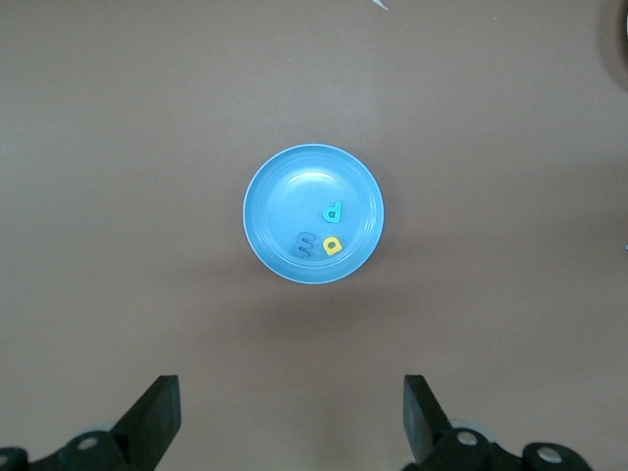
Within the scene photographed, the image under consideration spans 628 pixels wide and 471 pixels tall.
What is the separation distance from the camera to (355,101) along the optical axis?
533 millimetres

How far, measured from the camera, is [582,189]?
0.56m

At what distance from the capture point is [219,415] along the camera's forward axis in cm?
61.5

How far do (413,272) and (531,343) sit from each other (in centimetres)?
22.5

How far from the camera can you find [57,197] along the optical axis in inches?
21.80

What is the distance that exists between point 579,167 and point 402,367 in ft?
1.31

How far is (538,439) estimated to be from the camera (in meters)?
0.62

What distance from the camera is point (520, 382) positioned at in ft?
1.99

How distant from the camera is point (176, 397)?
148 mm

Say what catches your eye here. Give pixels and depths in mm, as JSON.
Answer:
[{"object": "blue plate", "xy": [294, 192], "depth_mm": 549}]

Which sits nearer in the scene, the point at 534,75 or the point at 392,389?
the point at 534,75

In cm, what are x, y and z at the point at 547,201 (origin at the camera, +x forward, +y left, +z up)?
(55.8, -34.0, 5.6)

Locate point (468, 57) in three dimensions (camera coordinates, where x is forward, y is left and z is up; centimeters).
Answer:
(52.3, -21.0, 25.3)

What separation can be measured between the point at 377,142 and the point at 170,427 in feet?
1.56

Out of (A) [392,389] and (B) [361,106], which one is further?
(A) [392,389]

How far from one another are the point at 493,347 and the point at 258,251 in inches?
15.59

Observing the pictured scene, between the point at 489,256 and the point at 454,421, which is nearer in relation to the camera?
the point at 489,256

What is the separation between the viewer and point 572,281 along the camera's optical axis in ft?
1.90
